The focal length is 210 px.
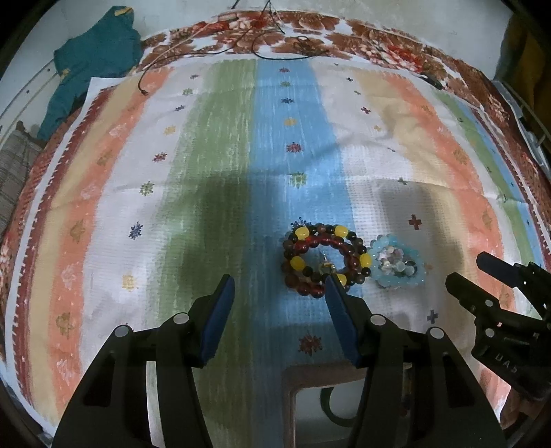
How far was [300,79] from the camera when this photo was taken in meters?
0.345

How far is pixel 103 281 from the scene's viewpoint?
17.7 cm

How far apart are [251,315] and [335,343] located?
84 millimetres

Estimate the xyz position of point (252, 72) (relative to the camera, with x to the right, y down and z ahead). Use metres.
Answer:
(-0.056, -0.322, 0.354)

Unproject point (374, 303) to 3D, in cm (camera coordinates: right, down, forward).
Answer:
(9.5, 7.6, 18.7)

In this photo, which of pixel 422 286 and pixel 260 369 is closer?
pixel 260 369

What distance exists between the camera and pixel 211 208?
8.72 inches

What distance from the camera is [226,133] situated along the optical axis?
0.899 ft

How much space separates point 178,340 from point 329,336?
0.152 meters

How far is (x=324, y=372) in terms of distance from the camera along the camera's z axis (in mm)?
133

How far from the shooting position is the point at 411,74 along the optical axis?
1.411ft

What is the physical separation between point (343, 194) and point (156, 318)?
24.1 cm

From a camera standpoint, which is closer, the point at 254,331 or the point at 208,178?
the point at 254,331

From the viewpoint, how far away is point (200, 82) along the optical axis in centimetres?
33.8

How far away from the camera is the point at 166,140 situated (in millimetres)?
269

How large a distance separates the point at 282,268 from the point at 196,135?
0.225 meters

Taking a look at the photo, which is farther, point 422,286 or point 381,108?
point 381,108
